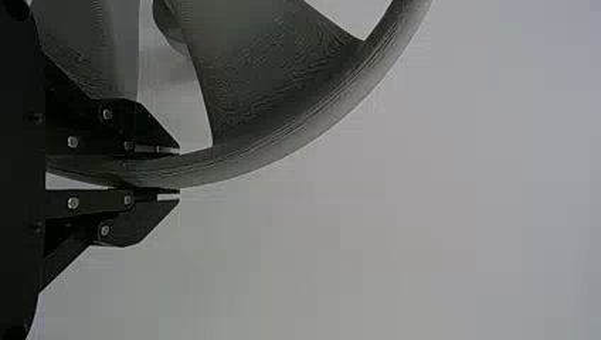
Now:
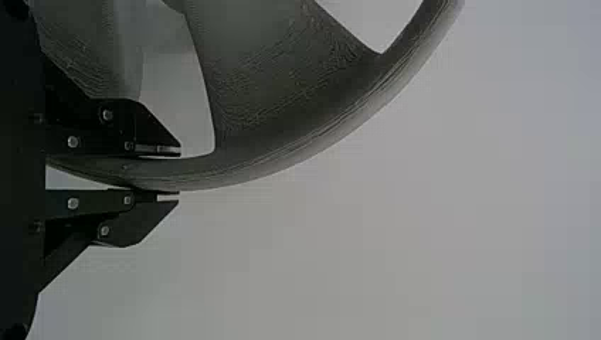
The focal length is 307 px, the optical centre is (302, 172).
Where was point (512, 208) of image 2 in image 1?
[431, 173]
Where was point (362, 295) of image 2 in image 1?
[324, 245]
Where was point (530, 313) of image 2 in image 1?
[449, 249]
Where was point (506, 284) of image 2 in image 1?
[430, 228]
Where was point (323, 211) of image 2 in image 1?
[291, 185]
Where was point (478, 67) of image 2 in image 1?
[400, 72]
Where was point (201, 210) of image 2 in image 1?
[199, 191]
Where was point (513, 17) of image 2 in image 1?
[423, 34]
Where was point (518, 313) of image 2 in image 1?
[440, 249]
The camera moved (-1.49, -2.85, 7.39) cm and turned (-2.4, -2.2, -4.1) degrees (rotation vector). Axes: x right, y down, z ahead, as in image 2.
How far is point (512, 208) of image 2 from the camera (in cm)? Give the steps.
Same point in image 1: (431, 173)
Lens distortion: small
Corrected for the turn = (431, 173) rotated by (2.4, 2.2, 4.1) degrees = (445, 170)
Disparity in x = 445 - 512 = -67 px
Pixels from centre = 445 - 302 = 143 px
Depth = (focal length · move right - pixels from centre · move ahead) / disparity = (307 · (-1.49) - 143 · 7.39) / (-67) = (-457.43 - 1056.77) / (-67) = -1514.2 / (-67) = 22.6 cm
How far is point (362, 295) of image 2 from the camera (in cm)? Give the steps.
Same point in image 1: (324, 245)
Lens distortion: small
Corrected for the turn = (324, 245) rotated by (2.4, 2.2, 4.1) degrees = (331, 234)
Disparity in y = 234 - 295 = -61 px
Pixels from centre = 234 - 172 = 62 px
Depth = (focal length · move down - pixels from centre · move ahead) / disparity = (307 · (-2.85) - 62 · 7.39) / (-61) = (-874.95 - 458.18) / (-61) = -1333.13 / (-61) = 21.9 cm
